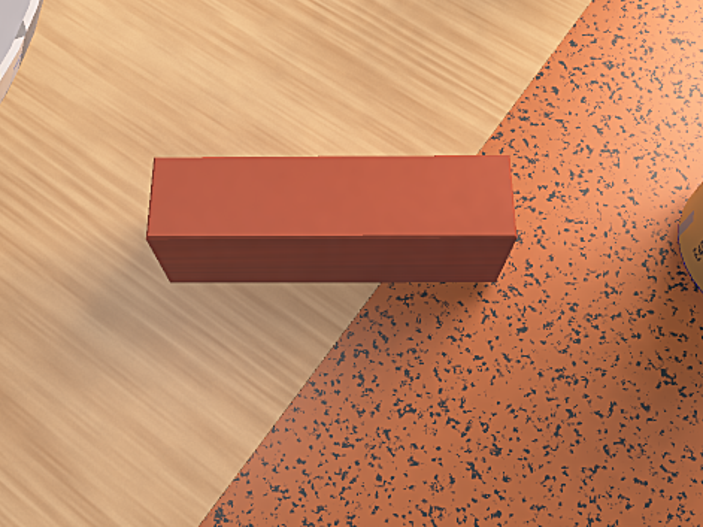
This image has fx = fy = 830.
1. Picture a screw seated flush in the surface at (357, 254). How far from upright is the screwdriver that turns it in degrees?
90
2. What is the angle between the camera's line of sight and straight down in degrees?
22
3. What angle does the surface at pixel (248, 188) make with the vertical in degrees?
90
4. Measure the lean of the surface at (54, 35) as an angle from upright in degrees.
90
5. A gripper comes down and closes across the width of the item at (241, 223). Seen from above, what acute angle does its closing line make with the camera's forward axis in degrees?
0
